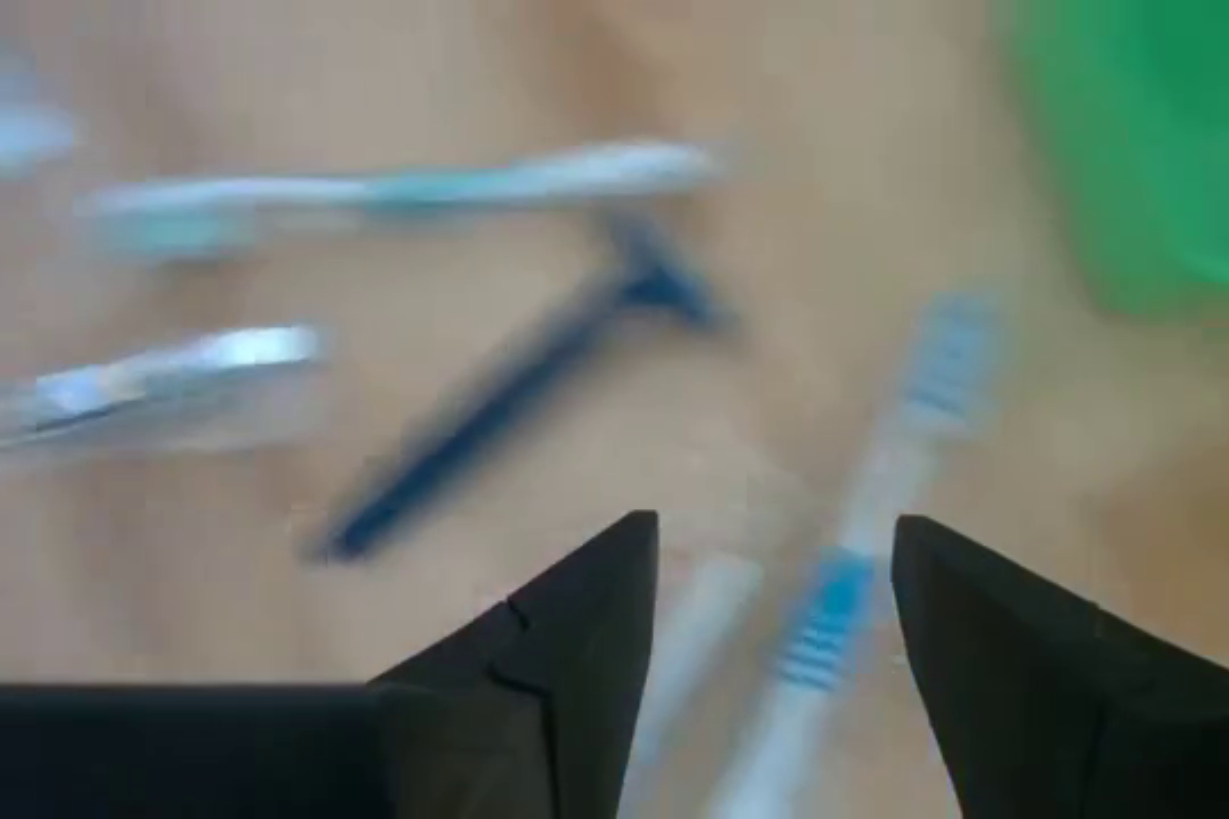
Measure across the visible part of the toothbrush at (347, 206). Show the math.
True span ≈ 17.5 cm
Edge pixels: (95, 227), (714, 176)
Apparent span = √((714 - 95)² + (227 - 176)²) = 621 px
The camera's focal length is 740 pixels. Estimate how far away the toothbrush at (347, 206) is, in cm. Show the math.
Distance = focal length · true span / apparent span = 740 · 17.5 / 621 = 20.9 cm
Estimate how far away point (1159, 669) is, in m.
0.063
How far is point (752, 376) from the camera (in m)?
0.186
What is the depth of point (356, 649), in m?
0.179
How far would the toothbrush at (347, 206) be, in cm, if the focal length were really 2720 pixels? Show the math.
Distance = focal length · true span / apparent span = 2720 · 17.5 / 621 = 76.7 cm
